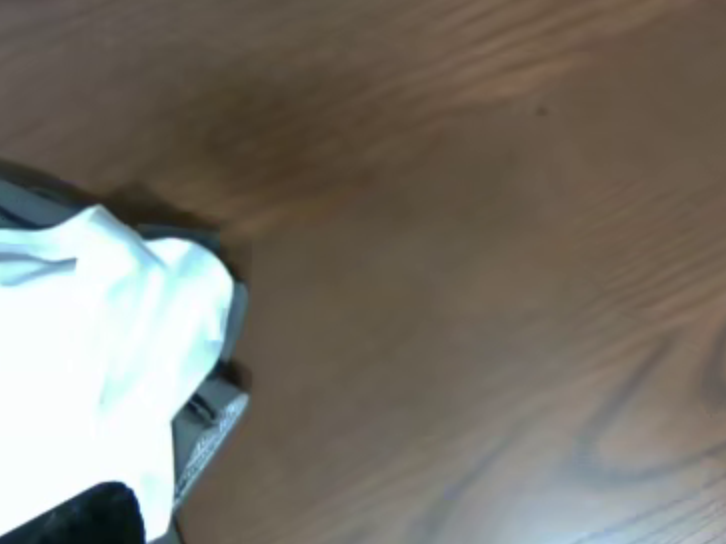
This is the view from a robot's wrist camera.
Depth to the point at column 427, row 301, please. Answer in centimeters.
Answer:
Approximately 40.1 centimeters.
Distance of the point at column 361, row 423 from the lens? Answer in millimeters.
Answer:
Approximately 393 millimeters.
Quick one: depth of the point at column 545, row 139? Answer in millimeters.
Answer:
Approximately 411 millimeters.
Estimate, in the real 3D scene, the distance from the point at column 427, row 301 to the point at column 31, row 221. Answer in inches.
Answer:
Approximately 9.1 inches.
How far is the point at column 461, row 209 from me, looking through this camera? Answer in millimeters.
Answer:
Approximately 409 millimeters.
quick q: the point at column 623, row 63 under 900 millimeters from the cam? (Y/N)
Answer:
Y.
